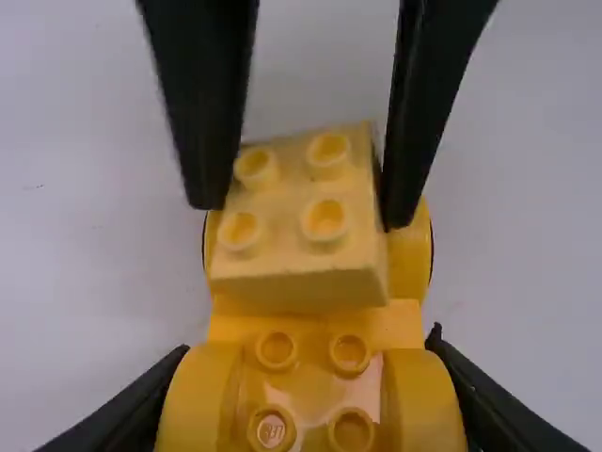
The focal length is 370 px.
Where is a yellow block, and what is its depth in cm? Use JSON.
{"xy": [299, 247], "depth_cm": 6.8}
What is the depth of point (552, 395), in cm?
9.8
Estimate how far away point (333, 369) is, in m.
0.080
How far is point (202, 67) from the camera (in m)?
0.062
